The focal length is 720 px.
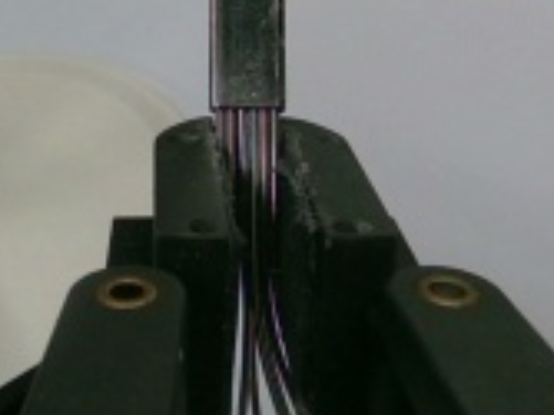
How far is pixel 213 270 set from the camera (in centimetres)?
7.8

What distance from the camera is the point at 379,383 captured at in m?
0.080

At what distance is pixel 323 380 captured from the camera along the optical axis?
83 mm

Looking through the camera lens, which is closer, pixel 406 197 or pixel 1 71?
pixel 406 197

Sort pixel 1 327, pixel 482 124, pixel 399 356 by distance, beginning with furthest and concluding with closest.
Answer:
pixel 482 124
pixel 1 327
pixel 399 356

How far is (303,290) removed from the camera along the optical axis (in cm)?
8.3

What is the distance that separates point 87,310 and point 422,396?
0.032 metres

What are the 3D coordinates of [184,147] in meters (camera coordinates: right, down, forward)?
(-0.013, -0.008, 0.097)

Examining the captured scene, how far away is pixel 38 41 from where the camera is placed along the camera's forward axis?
0.361 metres

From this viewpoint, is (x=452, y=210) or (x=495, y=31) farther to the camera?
(x=495, y=31)

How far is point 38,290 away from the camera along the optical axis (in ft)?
0.841

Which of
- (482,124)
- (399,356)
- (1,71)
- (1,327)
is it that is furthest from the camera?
(1,71)

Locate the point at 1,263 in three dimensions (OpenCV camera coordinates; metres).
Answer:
(-0.104, 0.021, 0.265)

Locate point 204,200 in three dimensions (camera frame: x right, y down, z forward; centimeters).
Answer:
(-0.9, -0.1, 8.4)

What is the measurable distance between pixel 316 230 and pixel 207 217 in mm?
12

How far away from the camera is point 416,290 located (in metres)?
0.075

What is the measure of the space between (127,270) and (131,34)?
12.01 inches

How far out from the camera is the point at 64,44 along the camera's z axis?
0.356 meters

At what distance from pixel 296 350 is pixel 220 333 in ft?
0.034

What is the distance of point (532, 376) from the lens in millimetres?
64

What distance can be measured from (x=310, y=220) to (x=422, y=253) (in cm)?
19.1

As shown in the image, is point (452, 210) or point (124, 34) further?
point (124, 34)
